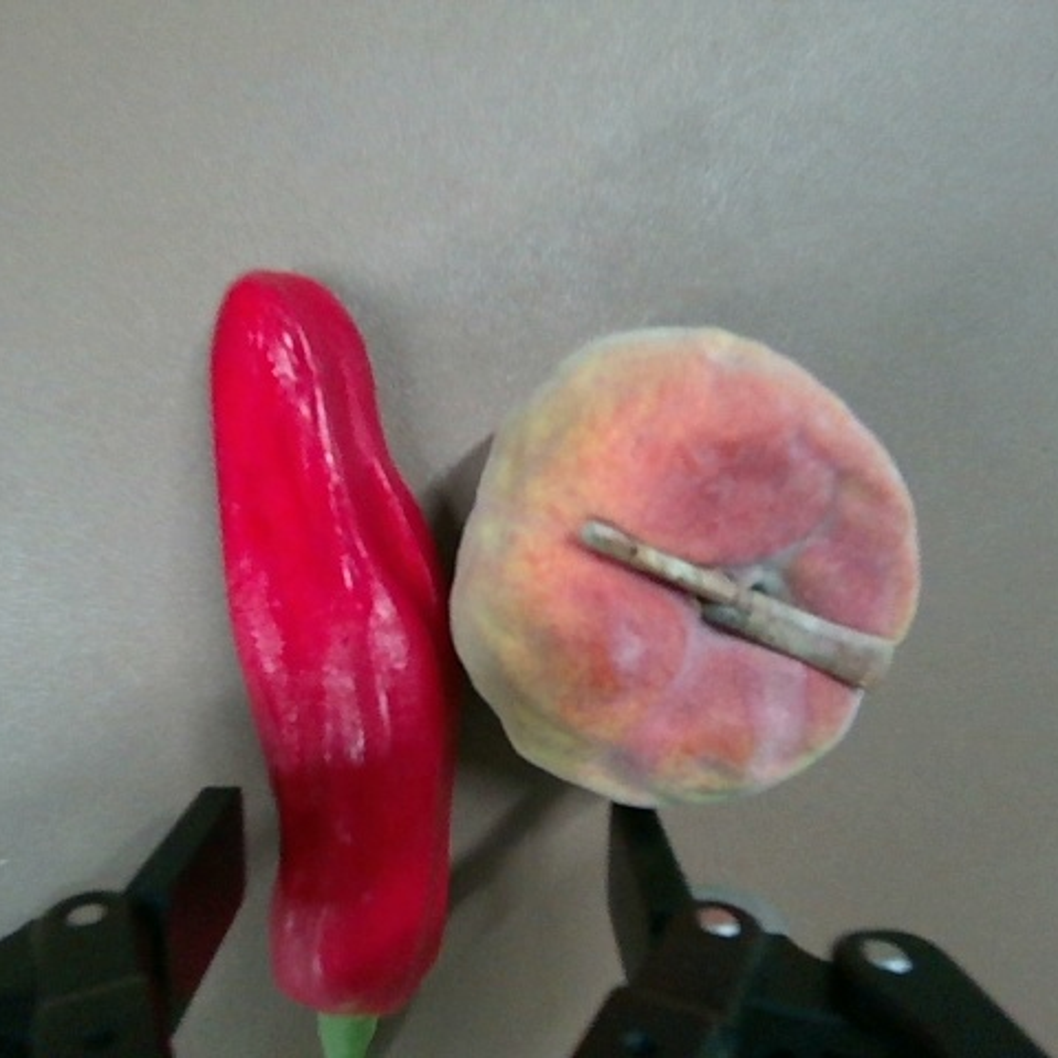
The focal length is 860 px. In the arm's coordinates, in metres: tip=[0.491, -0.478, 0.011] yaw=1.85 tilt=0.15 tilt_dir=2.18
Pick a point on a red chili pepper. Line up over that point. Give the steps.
Red chili pepper: pixel (336, 589)
Where the gripper would land: (425, 861)
Offset right in the image ≈ -0.014 m
Offset up in the image ≈ 0.055 m
Image right, in the arm's axes = (cos(yaw), sin(yaw)) = (cos(1.85), sin(1.85)) = (-0.276, 0.961)
Image up, in the arm's axes = (-sin(yaw), cos(yaw)) = (-0.961, -0.276)
Move = offset right × image right + offset up × image up = -0.014 × (-0.276, 0.961) + 0.055 × (-0.961, -0.276) = (-0.049, -0.029) m
Goal = tip + move = (0.491, -0.478) + (-0.049, -0.029) = (0.442, -0.507) m
Length of the move = √((-0.049)² + (-0.029)²) = 0.057 m
Lined up to begin with (within 0.02 m)? 0.057 ≥ 0.02, so no
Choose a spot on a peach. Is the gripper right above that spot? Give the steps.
Peach: pixel (695, 439)
Where the gripper would land: (425, 861)
Offset right in the image ≈ 0.036 m
Offset up in the image ≈ 0.077 m
Image right, in the arm's axes = (cos(yaw), sin(yaw)) = (cos(1.85), sin(1.85)) = (-0.276, 0.961)
Image up, in the arm's axes = (-sin(yaw), cos(yaw)) = (-0.961, -0.276)
Move = offset right × image right + offset up × image up = 0.036 × (-0.276, 0.961) + 0.077 × (-0.961, -0.276) = (-0.084, 0.013) m
Goal = tip + move = (0.491, -0.478) + (-0.084, 0.013) = (0.407, -0.465) m
Length of the move = √((-0.084)² + 0.013²) = 0.085 m
Lined up (within 0.02 m)? 0.085 ≥ 0.02, so no
